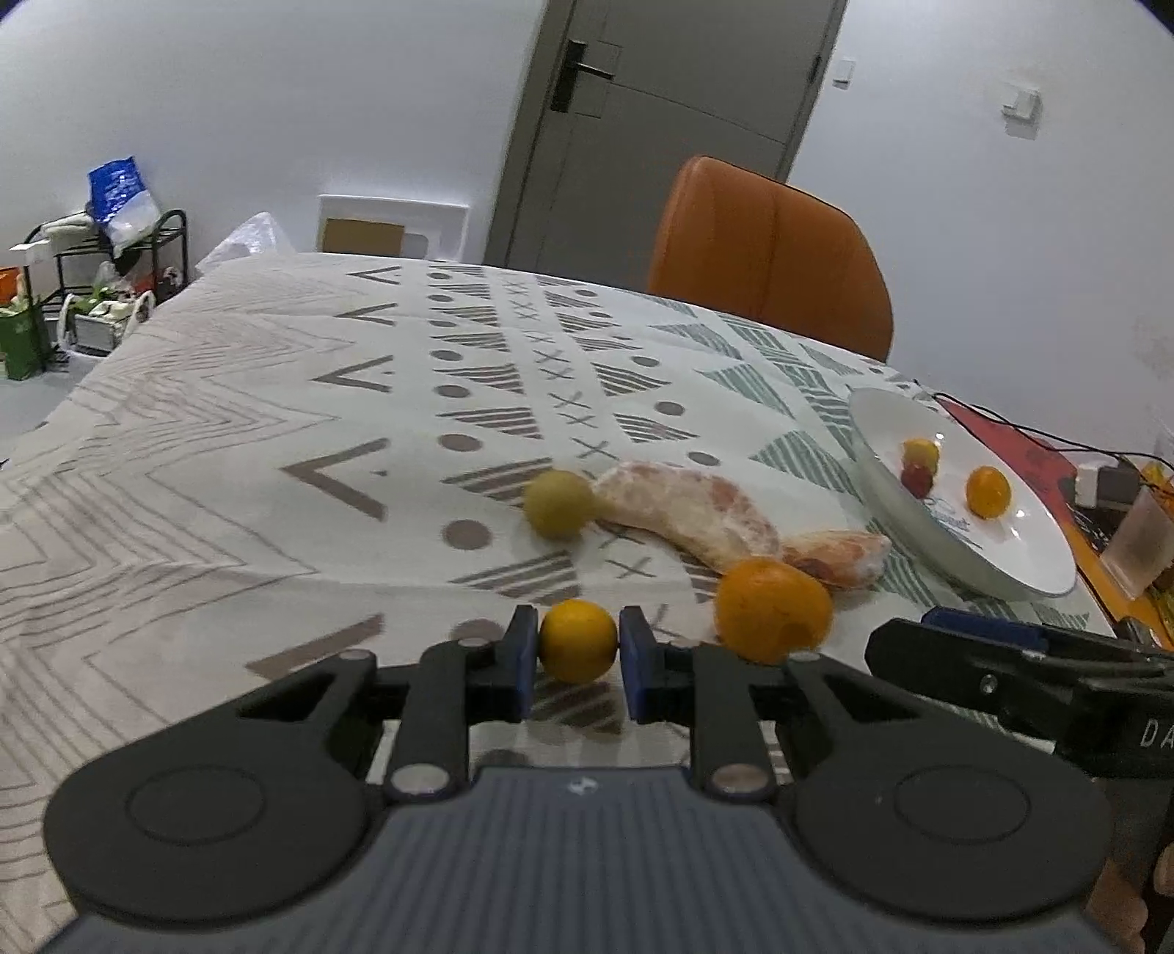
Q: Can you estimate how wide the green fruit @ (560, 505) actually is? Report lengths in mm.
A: Just about 28 millimetres.
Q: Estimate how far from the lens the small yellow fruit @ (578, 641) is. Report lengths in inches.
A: Somewhere near 5 inches.
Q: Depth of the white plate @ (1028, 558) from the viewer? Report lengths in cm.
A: Estimated at 28 centimetres.
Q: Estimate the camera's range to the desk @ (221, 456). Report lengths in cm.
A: It's roughly 19 centimetres from the lens.
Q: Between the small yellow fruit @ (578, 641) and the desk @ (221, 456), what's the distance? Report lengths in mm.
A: Around 167 millimetres.
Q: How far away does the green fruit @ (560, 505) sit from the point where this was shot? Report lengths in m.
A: 0.20 metres or so.
